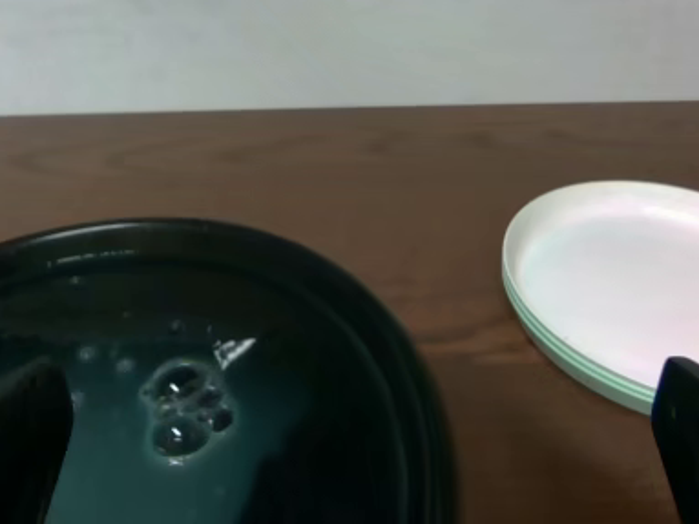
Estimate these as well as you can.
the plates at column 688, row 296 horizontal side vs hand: right
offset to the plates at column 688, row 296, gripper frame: right by 0.197 metres / down by 0.129 metres / forward by 0.220 metres
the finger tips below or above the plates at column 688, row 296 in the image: below
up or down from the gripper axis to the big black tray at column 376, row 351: down
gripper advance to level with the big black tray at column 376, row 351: 0.179 metres
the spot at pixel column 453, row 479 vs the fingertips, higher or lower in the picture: lower
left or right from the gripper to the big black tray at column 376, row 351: right
